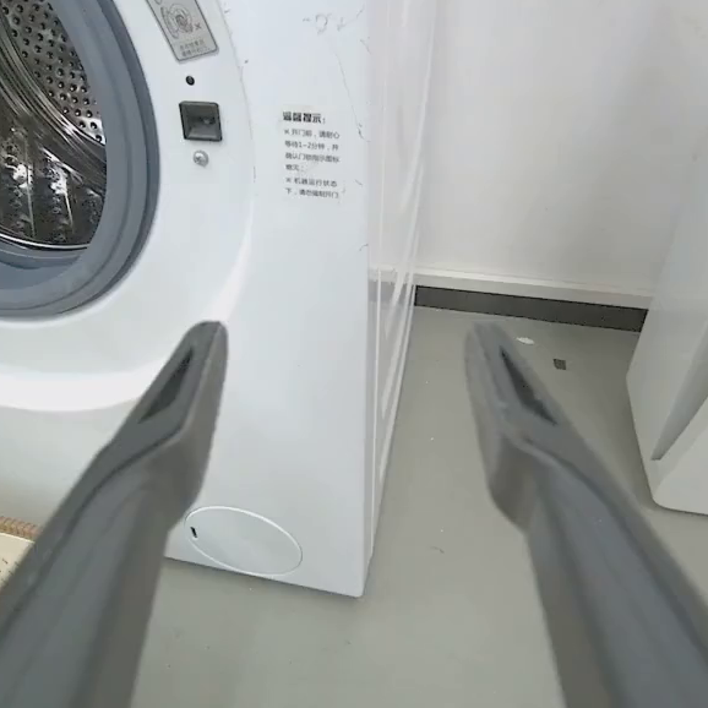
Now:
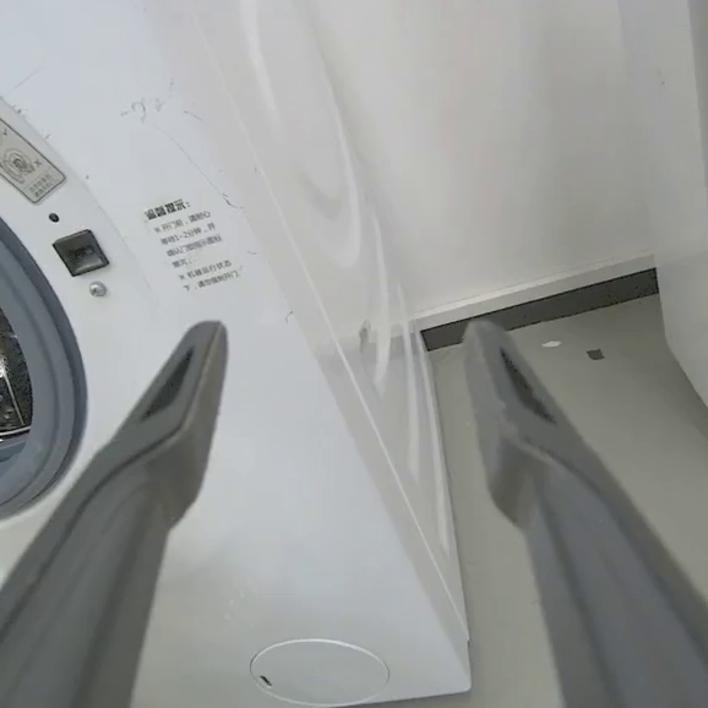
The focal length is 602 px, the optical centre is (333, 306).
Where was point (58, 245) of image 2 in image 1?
[183, 106]
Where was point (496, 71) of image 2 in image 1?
[588, 77]
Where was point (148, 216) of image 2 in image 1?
[285, 117]
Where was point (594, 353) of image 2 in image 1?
[559, 362]
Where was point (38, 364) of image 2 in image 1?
[118, 202]
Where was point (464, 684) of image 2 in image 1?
[357, 590]
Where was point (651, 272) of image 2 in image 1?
[641, 312]
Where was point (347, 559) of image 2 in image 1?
[312, 460]
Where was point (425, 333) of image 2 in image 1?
[418, 289]
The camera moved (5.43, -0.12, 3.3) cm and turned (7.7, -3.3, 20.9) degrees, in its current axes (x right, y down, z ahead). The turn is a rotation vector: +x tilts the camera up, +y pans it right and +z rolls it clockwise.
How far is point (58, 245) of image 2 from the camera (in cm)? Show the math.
Same point in image 1: (183, 106)
Lens distortion: small
With the camera's turn undone = (183, 106) rotated by (-7.7, 3.3, -20.9) degrees = (178, 250)
Disparity in x = 178 - 58 = 120 px
Pixels from centre = 178 - 333 = -155 px
Depth = (focal length * move right - pixels from centre * move ahead) / disparity = (602 * 5.43 - (-155) * 3.3) / 120 = (3268.86 - (-511.5)) / 120 = 3780.36 / 120 = 31.5 cm
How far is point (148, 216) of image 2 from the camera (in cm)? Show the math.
Same point in image 1: (285, 117)
Lens distortion: small
With the camera's turn undone = (285, 117) rotated by (-7.7, 3.3, -20.9) degrees = (272, 224)
Disparity in x = 272 - 148 = 124 px
Pixels from centre = 272 - 333 = -61 px
Depth = (focal length * move right - pixels from centre * move ahead) / disparity = (602 * 5.43 - (-61) * 3.3) / 124 = (3268.86 - (-201.3)) / 124 = 3470.16 / 124 = 28.0 cm
